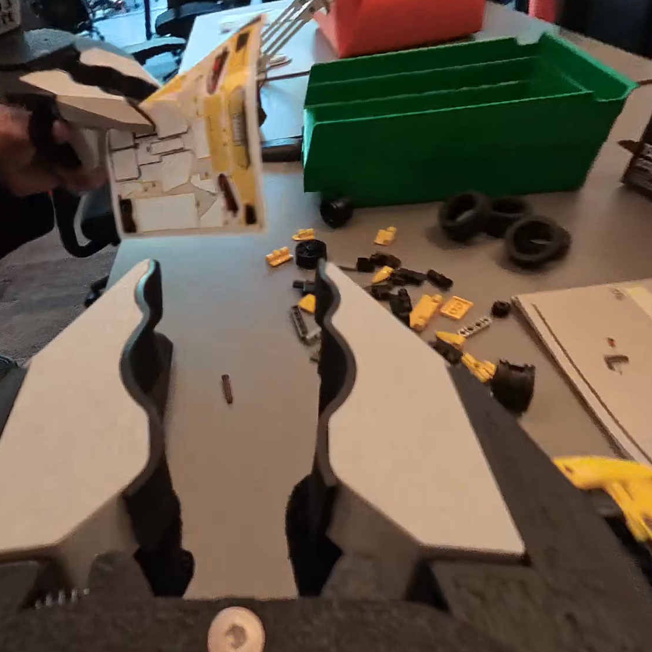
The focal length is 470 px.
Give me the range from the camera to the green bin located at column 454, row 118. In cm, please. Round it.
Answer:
I'd estimate 46 cm.
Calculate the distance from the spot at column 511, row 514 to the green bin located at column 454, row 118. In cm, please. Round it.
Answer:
I get 45 cm.
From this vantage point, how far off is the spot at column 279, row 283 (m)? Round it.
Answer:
Around 0.44 m.
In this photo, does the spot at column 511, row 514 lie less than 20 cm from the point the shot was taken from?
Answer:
Yes.
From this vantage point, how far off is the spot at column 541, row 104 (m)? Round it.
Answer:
About 0.46 m.
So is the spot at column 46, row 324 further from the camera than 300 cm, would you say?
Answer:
No.
